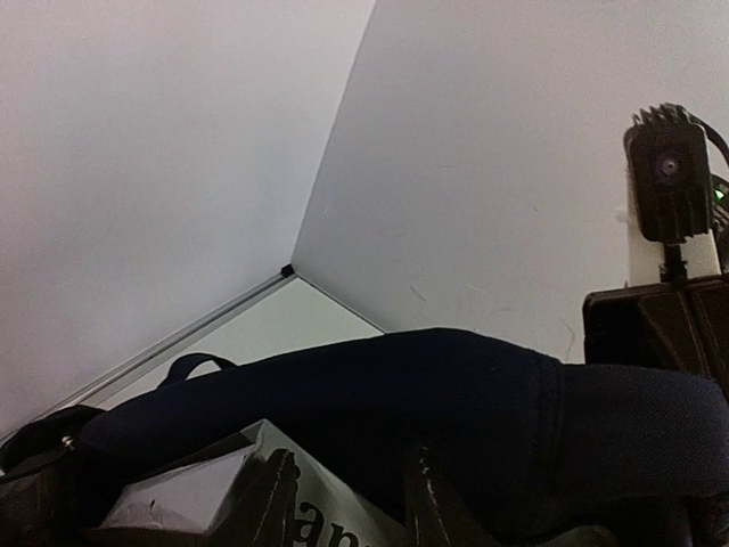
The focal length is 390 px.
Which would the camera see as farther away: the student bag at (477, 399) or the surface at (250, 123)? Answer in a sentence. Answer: Between the student bag at (477, 399) and the surface at (250, 123), the object deeper in the scene is the surface at (250, 123).
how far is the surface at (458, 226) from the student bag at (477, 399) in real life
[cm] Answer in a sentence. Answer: The distance from the student bag at (477, 399) to the surface at (458, 226) is 64.1 centimetres.
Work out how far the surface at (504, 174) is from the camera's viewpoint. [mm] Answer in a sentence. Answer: Relative to the camera, the surface at (504, 174) sits at a depth of 634 millimetres.
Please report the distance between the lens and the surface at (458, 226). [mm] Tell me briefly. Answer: The surface at (458, 226) sits 710 millimetres from the camera.
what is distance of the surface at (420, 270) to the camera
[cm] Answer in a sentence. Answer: Along the camera's viewing axis, the surface at (420, 270) is 77.9 centimetres out.
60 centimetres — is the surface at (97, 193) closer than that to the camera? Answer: Yes
